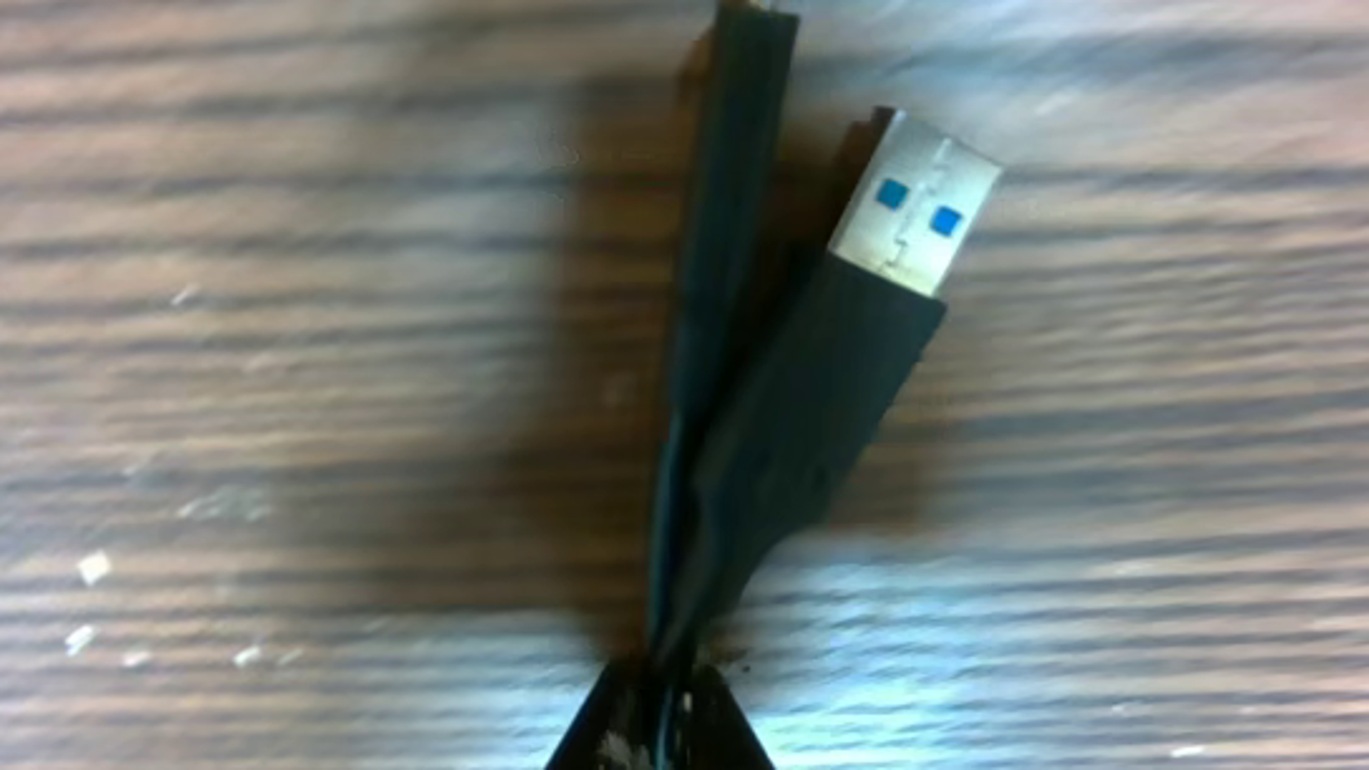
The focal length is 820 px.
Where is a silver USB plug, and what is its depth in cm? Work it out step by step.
Pixel: (929, 177)
Edge pixels: (881, 276), (950, 136)
Span in pixels = √((950 − 881)² + (276 − 136)²) = 156 px
Actual span ≈ 1.4 cm
Depth = focal length × actual span ÷ span in pixels = 820 × 1.4 ÷ 156 = 7.4 cm
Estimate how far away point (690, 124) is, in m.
0.075
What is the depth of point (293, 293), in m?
0.082
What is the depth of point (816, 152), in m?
0.076
